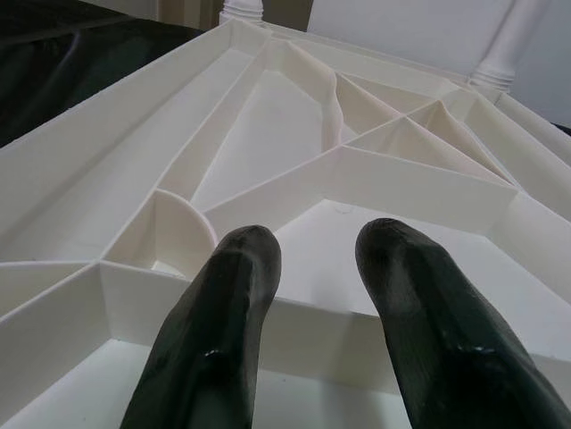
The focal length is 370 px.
Q1. In this picture, how far from the camera is the point at x=503, y=189? No need to be exact.
A1. 18 cm

Q2. What depth does the camera see the point at x=268, y=257 at? No need to be exact.
A2. 9 cm

Q3. 100 cm: is the point at x=453, y=46 farther than that from the camera? Return a boolean.
A3. false

Q4. depth of the point at x=427, y=307
No need to be exact.
A4. 6 cm

Q5. From the camera, how far is the point at x=113, y=273? No need to be exact.
A5. 10 cm

